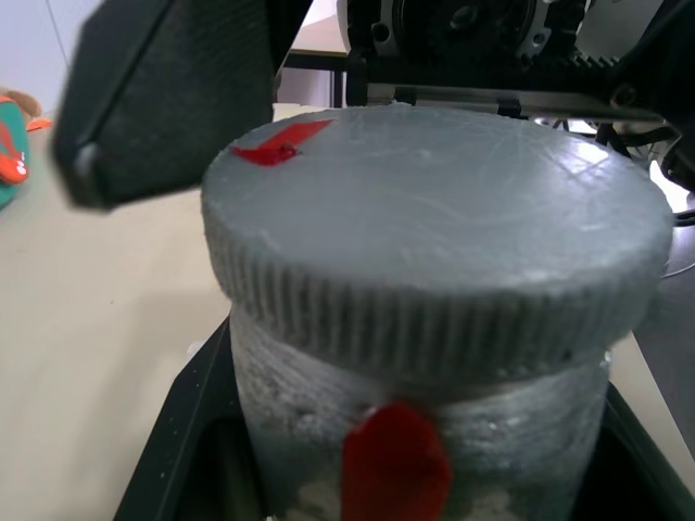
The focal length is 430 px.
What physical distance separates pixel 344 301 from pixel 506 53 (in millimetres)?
100

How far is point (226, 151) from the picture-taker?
0.067 metres

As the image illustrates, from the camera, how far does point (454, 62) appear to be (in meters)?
0.115

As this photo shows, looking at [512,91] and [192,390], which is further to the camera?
[512,91]

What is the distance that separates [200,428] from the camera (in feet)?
0.191

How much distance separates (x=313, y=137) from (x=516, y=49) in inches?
3.25

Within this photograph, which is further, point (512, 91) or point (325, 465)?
point (512, 91)

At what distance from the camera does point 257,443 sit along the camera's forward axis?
0.061m

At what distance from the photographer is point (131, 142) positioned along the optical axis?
63 mm

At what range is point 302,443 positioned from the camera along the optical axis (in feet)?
0.185

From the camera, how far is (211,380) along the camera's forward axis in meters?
0.065

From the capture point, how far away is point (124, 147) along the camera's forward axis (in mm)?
62

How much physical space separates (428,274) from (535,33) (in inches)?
3.92

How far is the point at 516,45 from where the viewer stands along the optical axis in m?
0.115

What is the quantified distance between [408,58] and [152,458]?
10.8 cm

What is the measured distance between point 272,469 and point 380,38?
0.103m

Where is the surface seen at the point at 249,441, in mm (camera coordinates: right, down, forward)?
(-14, 26, 61)

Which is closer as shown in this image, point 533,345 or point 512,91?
point 533,345

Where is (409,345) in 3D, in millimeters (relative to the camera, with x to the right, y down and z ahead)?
(8, 10, 51)

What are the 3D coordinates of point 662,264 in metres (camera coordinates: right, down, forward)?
(0.041, 0.000, 0.055)
